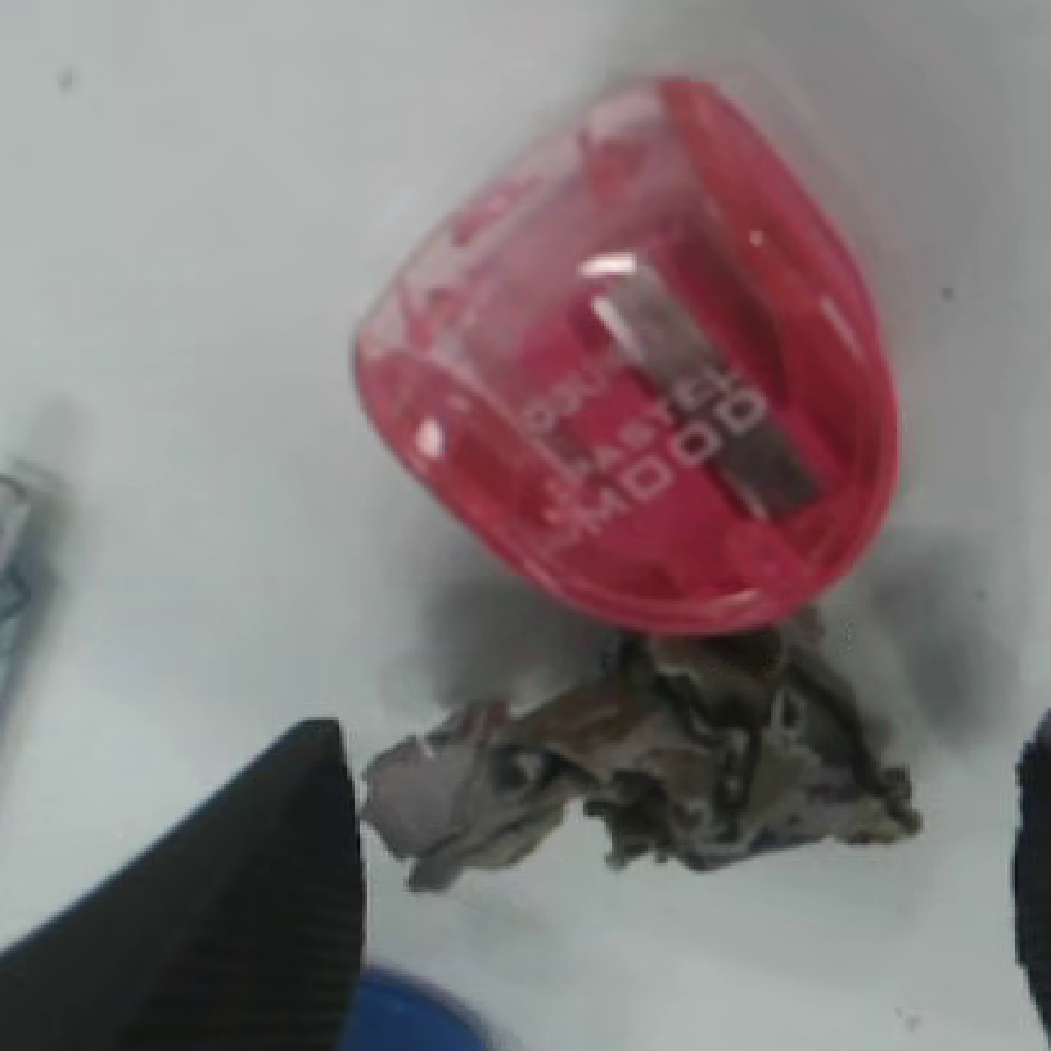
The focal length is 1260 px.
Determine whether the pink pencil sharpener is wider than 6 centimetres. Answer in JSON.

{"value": false}

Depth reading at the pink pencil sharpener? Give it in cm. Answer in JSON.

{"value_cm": 9.4}

